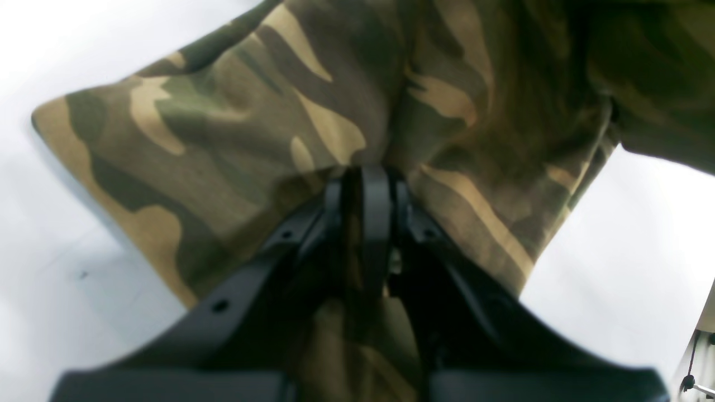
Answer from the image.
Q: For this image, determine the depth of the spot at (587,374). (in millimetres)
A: 42 millimetres from the camera.
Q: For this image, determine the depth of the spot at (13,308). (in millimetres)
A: 79 millimetres from the camera.
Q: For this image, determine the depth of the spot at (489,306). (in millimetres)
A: 62 millimetres from the camera.
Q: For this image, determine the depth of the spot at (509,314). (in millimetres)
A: 61 millimetres from the camera.
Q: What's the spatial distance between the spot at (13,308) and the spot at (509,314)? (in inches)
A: Just about 4.9 inches.
